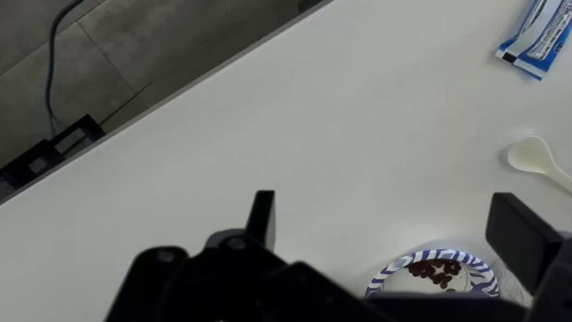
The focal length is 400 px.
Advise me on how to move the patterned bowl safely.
Keep it level and hold it gently by the rim so that nothing spills out.

From the camera, how far is the spoon located at column 532, row 155? Report lengths in metres.
0.379

Find the distance between the spoon located at column 532, row 155 and the point at column 16, row 137. Report lengths in metres.
1.405

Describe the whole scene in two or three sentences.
A black gripper hovers over a mostly empty white table. On the right side are a blue and white packet, a white spoon and a blue-and-white patterned bowl with dark red pieces in it. Beyond the table's edge, a grey tiled floor and a cable can be seen.

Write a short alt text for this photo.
Robot gripper above a white tabletop

